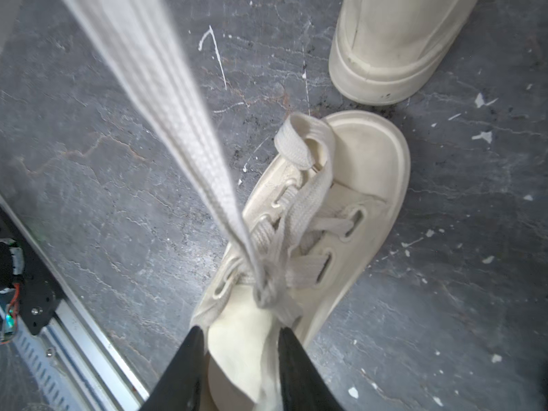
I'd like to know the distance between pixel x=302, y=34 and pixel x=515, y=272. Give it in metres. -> 0.234 m
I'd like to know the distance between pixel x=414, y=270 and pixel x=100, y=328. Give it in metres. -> 0.331 m
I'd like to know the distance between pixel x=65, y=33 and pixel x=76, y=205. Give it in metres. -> 0.227 m
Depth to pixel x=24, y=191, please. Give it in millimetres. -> The depth is 290 mm.
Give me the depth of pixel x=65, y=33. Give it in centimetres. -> 28.3 cm or so.
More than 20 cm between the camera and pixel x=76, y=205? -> Yes.
